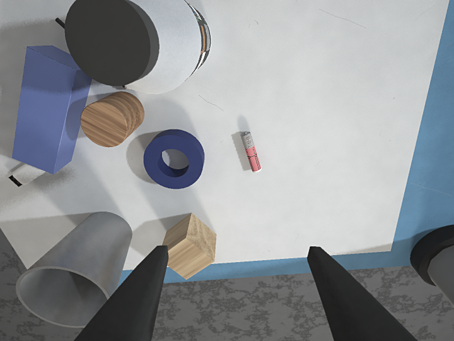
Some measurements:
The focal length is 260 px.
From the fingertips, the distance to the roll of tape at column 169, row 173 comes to 0.169 m.
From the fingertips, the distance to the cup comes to 0.187 m.
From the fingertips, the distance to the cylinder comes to 0.156 m.
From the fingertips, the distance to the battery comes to 0.153 m.
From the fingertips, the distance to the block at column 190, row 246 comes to 0.167 m.
